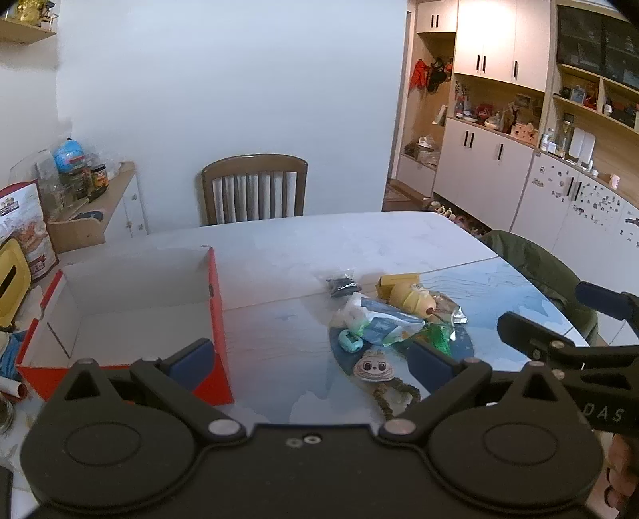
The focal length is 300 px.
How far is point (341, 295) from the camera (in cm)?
52.7
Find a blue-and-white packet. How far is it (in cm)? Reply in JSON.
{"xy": [383, 323], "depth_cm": 41.5}
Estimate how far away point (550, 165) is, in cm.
153.4
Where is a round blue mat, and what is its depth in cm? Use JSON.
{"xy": [463, 347], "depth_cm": 44.3}
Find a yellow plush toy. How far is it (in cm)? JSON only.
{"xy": [413, 300], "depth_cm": 44.3}
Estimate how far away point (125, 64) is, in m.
0.796
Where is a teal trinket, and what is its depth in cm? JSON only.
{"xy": [350, 341], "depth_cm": 42.2}
